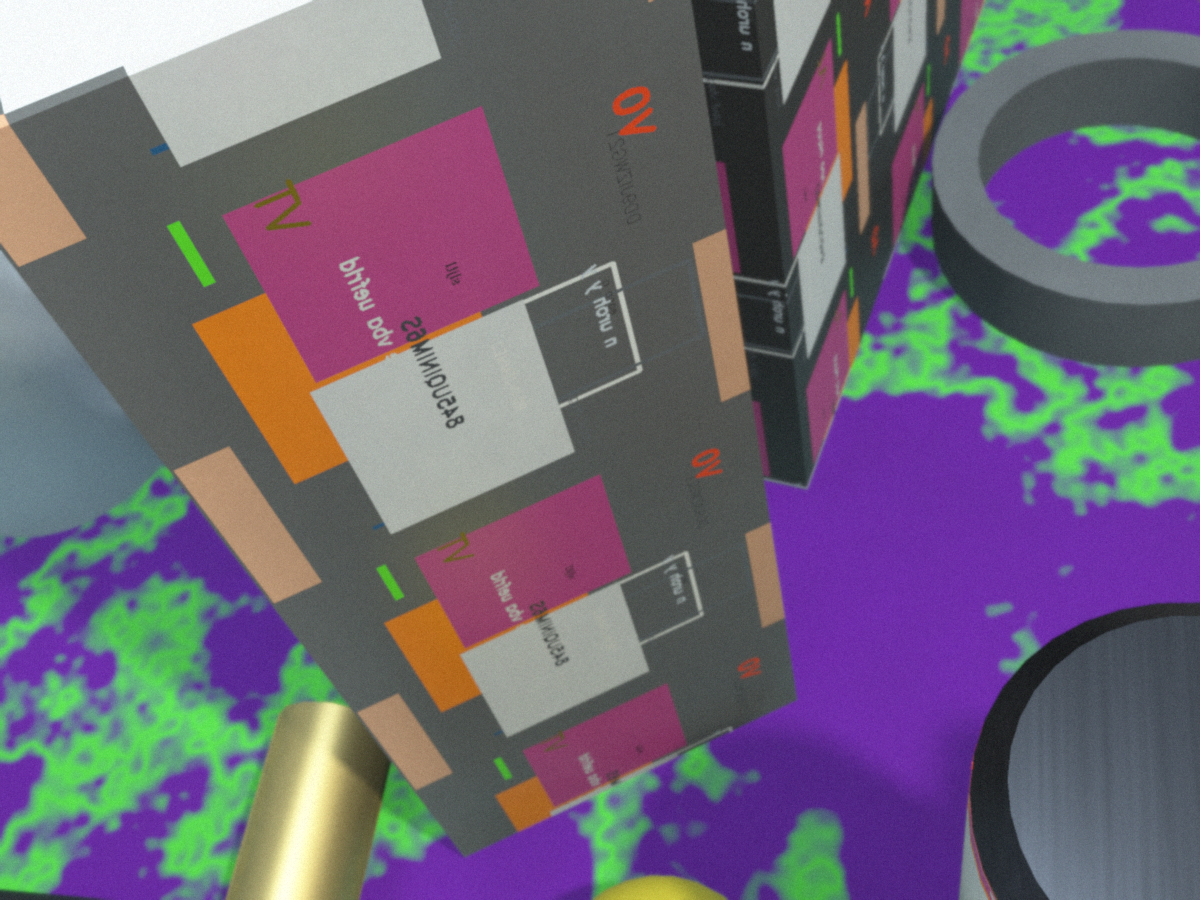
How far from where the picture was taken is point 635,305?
0.636 ft

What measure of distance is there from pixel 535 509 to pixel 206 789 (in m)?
0.151

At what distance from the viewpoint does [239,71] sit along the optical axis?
14.4 centimetres

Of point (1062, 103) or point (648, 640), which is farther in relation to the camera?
point (1062, 103)

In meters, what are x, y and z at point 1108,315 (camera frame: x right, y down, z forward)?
(0.122, -0.032, 0.333)

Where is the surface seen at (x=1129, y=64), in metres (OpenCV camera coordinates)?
(0.144, -0.105, 0.377)

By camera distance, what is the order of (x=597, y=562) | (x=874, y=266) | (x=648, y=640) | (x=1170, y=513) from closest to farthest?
1. (x=597, y=562)
2. (x=648, y=640)
3. (x=1170, y=513)
4. (x=874, y=266)

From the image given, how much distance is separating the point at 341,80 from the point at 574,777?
0.184 m

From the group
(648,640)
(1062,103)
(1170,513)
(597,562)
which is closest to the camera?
(597,562)

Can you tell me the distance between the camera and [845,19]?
282 mm

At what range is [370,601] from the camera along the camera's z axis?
0.724ft

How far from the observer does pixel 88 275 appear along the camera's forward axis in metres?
0.155

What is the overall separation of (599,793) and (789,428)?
3.69 inches

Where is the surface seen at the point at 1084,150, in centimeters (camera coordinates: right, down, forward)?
(13.7, -8.4, 39.1)

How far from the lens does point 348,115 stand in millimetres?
153

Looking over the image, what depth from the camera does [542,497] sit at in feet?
0.716

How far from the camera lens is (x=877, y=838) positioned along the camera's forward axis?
11.42 inches

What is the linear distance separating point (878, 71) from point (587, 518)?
0.149 metres

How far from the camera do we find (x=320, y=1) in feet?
0.465

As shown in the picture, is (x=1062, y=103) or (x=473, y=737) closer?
(x=473, y=737)

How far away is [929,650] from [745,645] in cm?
5.5

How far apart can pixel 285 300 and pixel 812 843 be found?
180mm
